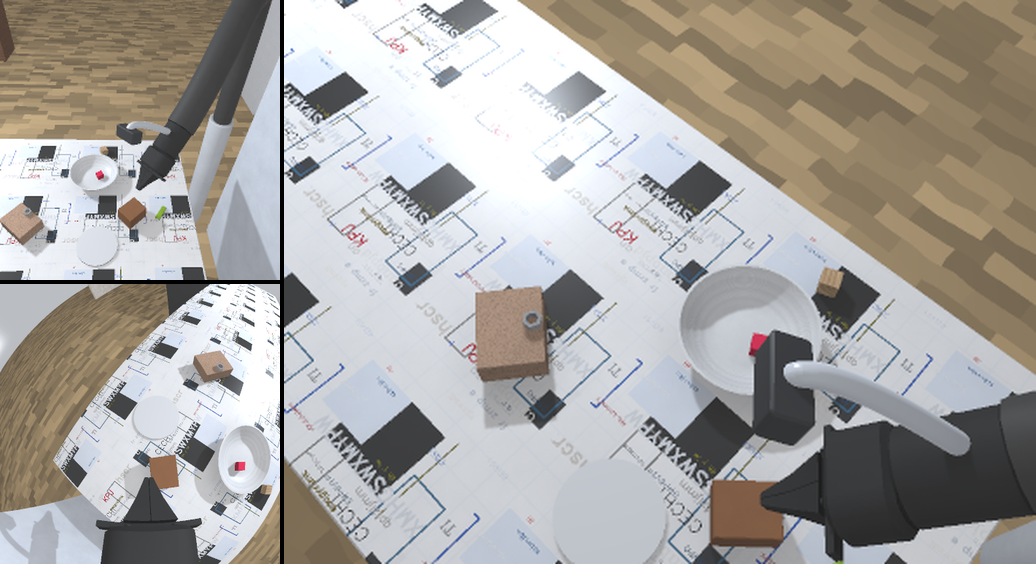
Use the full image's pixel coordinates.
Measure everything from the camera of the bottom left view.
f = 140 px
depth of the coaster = 28.0 centimetres
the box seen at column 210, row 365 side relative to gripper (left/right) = Right
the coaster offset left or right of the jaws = 2.5 centimetres to the right
